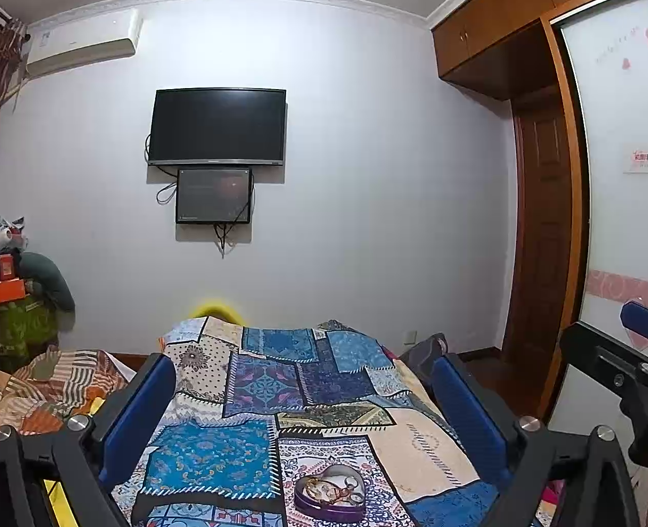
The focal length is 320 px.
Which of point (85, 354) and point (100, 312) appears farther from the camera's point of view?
point (100, 312)

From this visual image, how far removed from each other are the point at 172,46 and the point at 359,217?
1.561 m

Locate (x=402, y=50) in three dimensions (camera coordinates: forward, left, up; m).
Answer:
(1.753, -0.557, 1.453)

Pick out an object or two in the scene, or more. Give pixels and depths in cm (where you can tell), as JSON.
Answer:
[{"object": "wardrobe", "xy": [632, 108]}, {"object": "patchwork bed cover", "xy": [411, 445], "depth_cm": 50.8}, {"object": "glossy purple metal heart tin", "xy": [330, 493], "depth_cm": 35.0}, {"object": "matt patchwork cloth bedspread", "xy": [329, 378], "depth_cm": 89.7}]

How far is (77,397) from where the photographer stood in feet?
2.448

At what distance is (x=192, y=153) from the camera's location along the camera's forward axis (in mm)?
1460

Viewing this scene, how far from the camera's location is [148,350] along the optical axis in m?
1.580

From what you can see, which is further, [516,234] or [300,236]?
[516,234]

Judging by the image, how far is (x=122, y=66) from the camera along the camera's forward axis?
4.371 ft

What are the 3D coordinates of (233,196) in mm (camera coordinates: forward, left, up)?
(1546, 463, 344)

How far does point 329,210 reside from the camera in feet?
5.770

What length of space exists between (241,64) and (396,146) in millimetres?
1059

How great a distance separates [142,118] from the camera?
4.676ft

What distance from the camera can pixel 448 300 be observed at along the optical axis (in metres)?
2.049

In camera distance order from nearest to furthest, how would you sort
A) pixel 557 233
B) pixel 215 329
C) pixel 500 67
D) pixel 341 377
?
pixel 341 377, pixel 215 329, pixel 500 67, pixel 557 233

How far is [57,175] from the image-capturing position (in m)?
1.316

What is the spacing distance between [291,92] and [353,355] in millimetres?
1456

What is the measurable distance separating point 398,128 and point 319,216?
767mm
